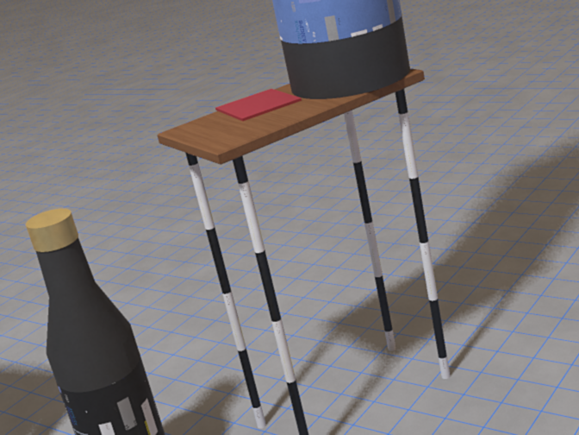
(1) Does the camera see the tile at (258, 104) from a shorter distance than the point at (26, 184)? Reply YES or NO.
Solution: YES
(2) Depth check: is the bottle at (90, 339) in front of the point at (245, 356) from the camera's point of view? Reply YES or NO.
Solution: YES
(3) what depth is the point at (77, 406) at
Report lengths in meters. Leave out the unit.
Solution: 0.632
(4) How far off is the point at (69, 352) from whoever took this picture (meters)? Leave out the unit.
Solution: 0.616
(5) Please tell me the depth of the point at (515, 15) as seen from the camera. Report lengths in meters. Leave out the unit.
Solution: 1.826
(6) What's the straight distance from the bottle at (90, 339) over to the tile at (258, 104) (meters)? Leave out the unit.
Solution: 0.198
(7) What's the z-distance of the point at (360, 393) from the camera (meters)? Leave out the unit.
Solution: 0.758
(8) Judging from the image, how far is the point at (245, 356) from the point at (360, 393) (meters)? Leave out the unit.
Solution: 0.107
